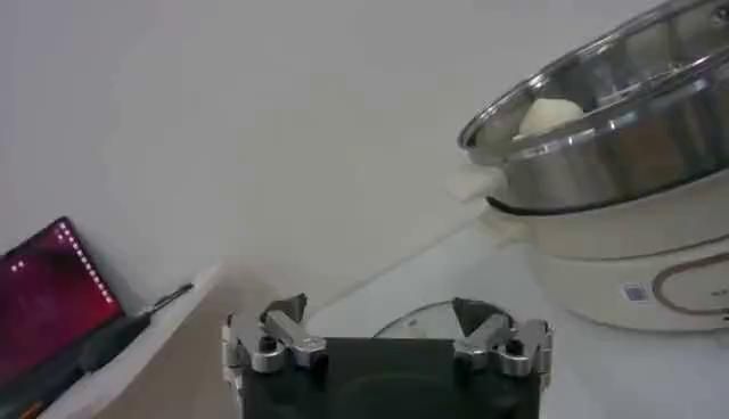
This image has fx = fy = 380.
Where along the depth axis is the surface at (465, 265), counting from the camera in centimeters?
63.2
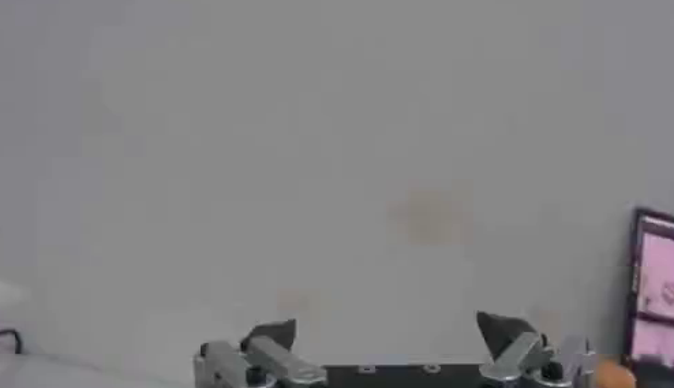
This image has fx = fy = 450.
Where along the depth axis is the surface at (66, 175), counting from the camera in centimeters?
64.3
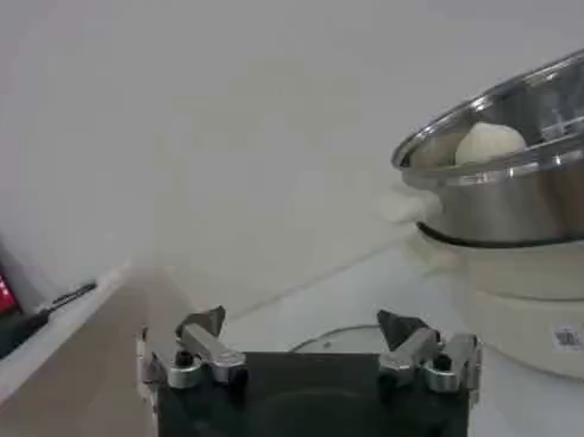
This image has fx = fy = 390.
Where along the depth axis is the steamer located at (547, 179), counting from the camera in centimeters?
26.0
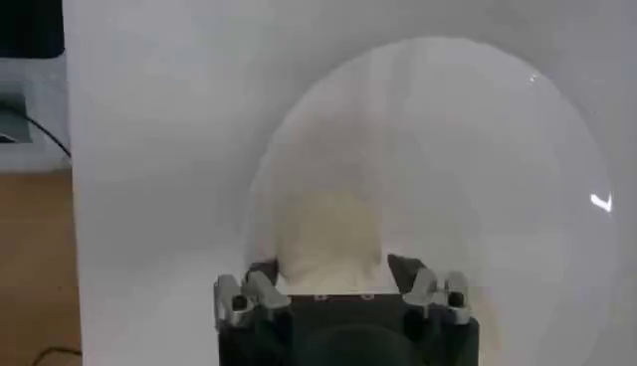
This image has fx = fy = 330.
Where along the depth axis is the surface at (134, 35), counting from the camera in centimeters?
22.8
